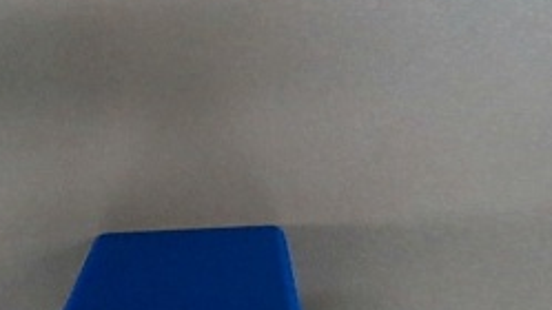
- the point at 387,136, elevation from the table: 0 mm
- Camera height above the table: 196 mm
